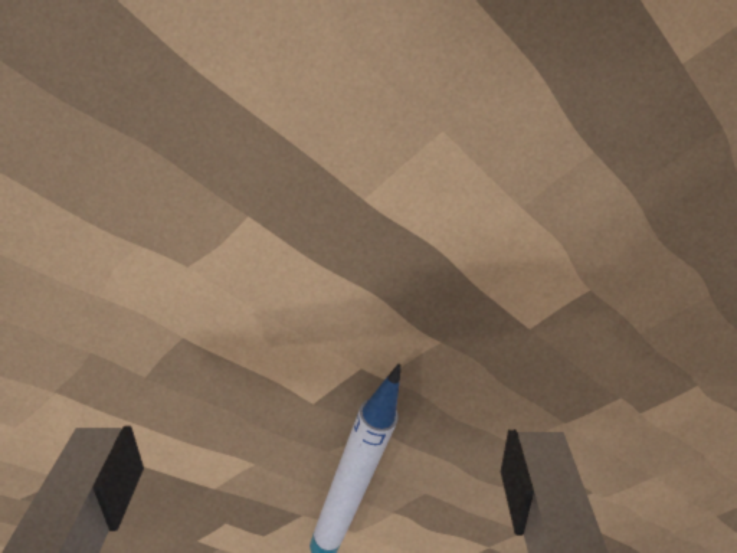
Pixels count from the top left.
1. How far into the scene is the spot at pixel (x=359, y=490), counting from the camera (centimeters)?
18.4 cm.
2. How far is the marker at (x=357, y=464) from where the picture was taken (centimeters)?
17.4 cm.
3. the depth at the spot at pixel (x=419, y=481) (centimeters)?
20.9 cm.
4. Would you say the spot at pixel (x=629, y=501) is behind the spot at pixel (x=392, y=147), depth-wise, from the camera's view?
Yes.
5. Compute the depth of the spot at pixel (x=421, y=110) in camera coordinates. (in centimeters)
10.7 cm.
